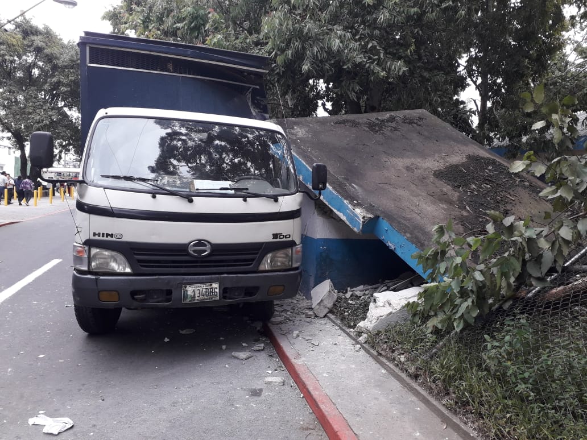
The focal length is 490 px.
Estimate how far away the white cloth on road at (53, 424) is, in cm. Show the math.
Opposite edges: (28, 420), (72, 426)
Actual size ≈ 30.7 cm
Apparent size = √((72 - 28)² + (426 - 420)²) = 44 px
Depth = focal length × actual size / apparent size = 490 × 30.7 / 44 = 341.9 cm
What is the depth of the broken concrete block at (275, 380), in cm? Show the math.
Opposite edges: (264, 379), (284, 381)
Actual size ≈ 17.4 cm
Apparent size = √((284 - 264)² + (381 - 379)²) = 20 px
Depth = focal length × actual size / apparent size = 490 × 17.4 / 20 = 426.3 cm
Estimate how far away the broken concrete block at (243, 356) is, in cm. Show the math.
Opposite edges: (232, 356), (253, 355)
Actual size ≈ 19.8 cm
Apparent size = √((253 - 232)² + (356 - 355)²) = 21 px
Depth = focal length × actual size / apparent size = 490 × 19.8 / 21 = 462.0 cm
